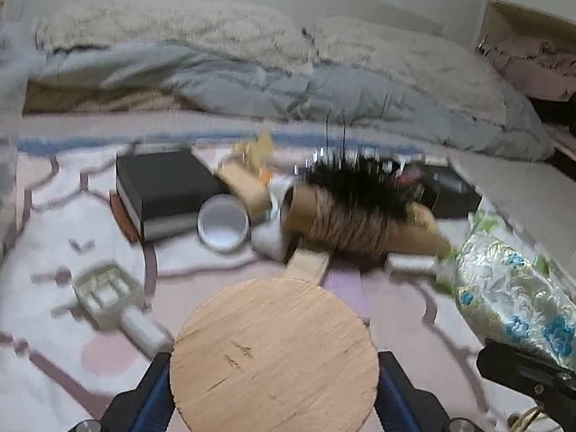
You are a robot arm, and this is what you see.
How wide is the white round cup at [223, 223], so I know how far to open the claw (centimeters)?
5.3 cm
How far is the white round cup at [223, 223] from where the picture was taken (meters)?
0.344 m
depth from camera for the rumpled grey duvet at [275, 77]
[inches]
28.7 in
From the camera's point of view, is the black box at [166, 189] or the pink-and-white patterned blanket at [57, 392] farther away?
the black box
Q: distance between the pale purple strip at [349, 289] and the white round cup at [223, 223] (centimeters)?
13.9 cm
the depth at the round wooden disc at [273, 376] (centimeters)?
10.2 cm
